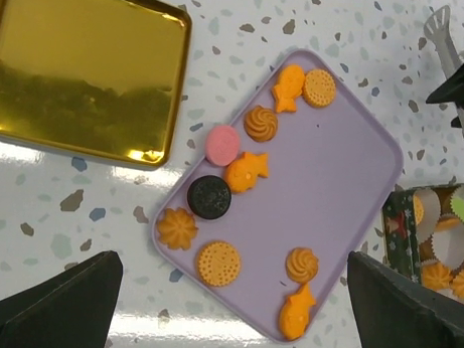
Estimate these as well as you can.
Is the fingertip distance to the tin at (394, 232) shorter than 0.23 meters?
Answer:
No
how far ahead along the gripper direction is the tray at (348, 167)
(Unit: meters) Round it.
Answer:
Around 0.28 meters
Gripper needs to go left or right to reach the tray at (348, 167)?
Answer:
Right
